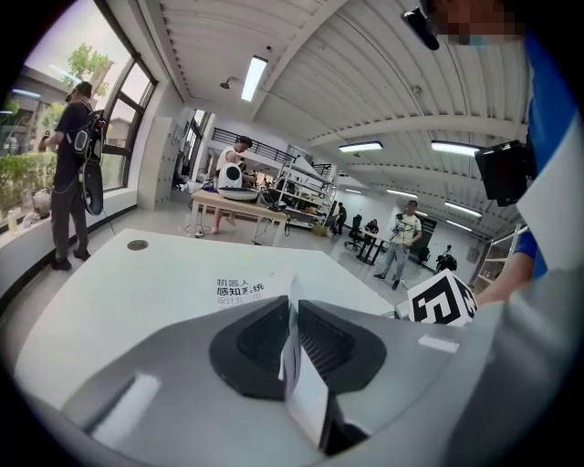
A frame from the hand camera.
Question: Say the depth of pixel (286, 132).
(A) 54 feet (B) 26 feet (C) 12 feet
Answer: (C)

Question: Estimate depth: pixel (295, 230).
(A) 8 feet (B) 14 feet (C) 5 feet (D) 25 feet
Answer: (B)

Question: Tell me: pixel (356, 262) or pixel (277, 205), which is nearer the camera?
(A) pixel (356, 262) (B) pixel (277, 205)
Answer: (B)

Question: Compare pixel (203, 296) with pixel (358, 289): which one is closer to the camera?
(A) pixel (358, 289) (B) pixel (203, 296)
Answer: (B)

Question: How much distance separates the camera from pixel (223, 173)?
(A) 8 feet (B) 5 feet (C) 25 feet (D) 14 feet
Answer: (B)

Question: How distant is pixel (295, 230) from pixel (358, 289)?
(A) 19 feet (B) 13 feet (C) 27 feet
Answer: (B)

